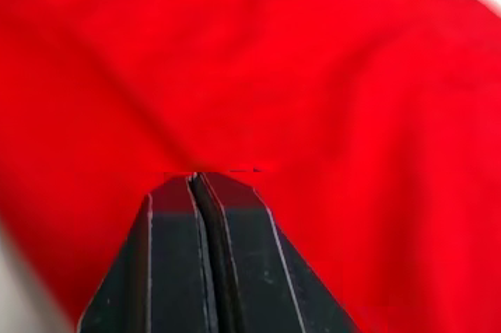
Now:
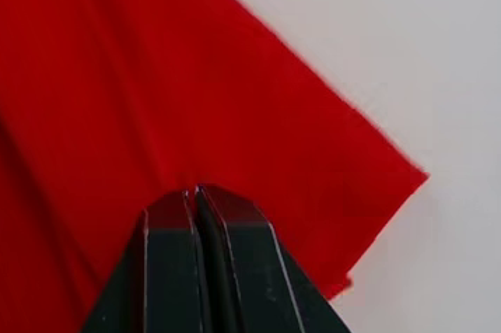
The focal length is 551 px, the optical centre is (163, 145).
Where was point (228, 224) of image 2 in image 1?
on the gripper
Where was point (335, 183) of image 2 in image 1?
out of view
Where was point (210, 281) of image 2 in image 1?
on the gripper
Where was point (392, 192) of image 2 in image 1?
out of view
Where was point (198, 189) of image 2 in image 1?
on the gripper
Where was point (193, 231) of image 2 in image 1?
on the gripper
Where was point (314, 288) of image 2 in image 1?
on the gripper
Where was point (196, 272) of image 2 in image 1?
on the gripper
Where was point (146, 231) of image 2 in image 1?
on the gripper
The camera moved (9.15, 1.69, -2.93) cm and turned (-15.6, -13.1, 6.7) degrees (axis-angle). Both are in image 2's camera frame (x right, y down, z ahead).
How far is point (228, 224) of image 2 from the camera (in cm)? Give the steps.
In image 1: it moves with the camera, so can't triangulate
Depth ≈ 7.3 cm
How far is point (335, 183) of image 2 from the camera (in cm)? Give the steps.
In image 1: out of view, so can't triangulate
Depth ≈ 10.3 cm
